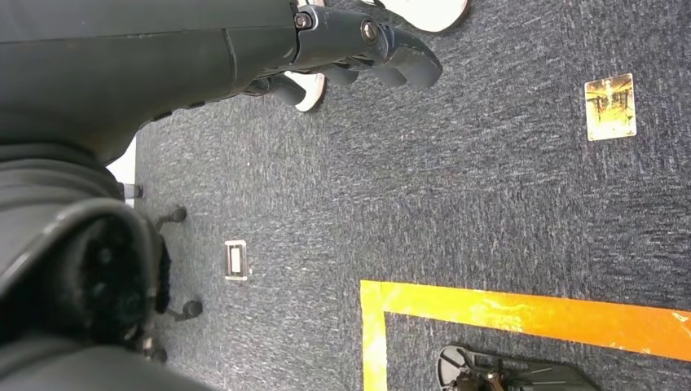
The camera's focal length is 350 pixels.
depth of the surface at (337,374) ... 41.9 cm
depth of the surface at (229,295) ... 55.2 cm
depth of the surface at (505,35) ... 32.7 cm
depth of the surface at (509,169) ... 31.8 cm
depth of the surface at (213,368) ... 56.8 cm
depth of the surface at (627,26) ... 27.3 cm
